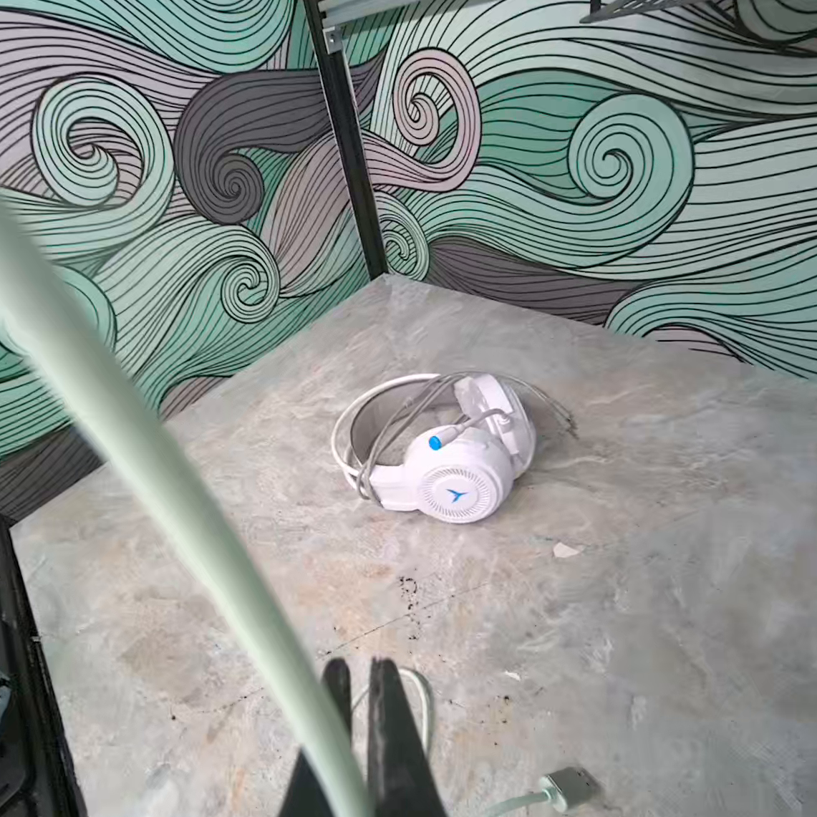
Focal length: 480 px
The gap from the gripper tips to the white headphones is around 0.331 m.
